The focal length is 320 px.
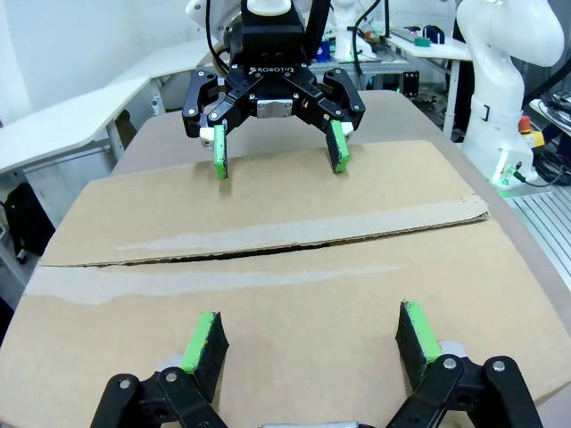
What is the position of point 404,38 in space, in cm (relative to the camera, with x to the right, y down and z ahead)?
(91.0, -131.4, 195.6)

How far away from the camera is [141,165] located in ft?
1.667

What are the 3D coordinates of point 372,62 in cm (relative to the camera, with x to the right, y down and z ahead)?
(53.1, -89.2, 162.5)

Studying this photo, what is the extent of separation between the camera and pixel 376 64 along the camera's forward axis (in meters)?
1.618

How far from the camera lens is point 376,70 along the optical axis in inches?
64.42

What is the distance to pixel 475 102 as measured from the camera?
565 mm

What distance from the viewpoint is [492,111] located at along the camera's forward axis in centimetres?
53.1

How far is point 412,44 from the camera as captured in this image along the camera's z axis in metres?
1.804

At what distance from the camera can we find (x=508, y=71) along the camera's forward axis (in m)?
0.481

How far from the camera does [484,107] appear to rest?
0.544m

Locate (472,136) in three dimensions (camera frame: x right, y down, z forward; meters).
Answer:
(0.423, -0.183, 0.602)

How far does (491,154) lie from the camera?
1.837 ft
